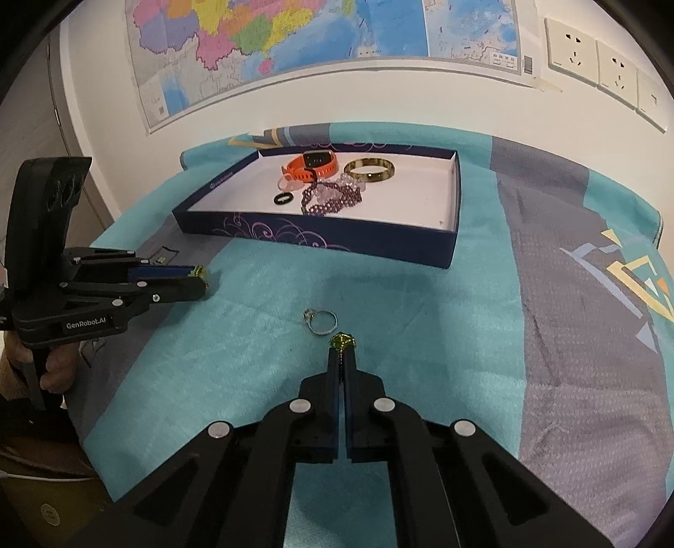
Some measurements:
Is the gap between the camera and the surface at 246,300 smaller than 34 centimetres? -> Yes
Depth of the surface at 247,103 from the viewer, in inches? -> 15.2 inches
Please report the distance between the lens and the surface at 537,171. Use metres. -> 0.261 metres
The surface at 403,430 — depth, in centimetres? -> 6.6 centimetres
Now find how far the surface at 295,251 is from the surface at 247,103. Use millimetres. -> 408 millimetres
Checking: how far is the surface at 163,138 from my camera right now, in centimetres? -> 52.5 centimetres
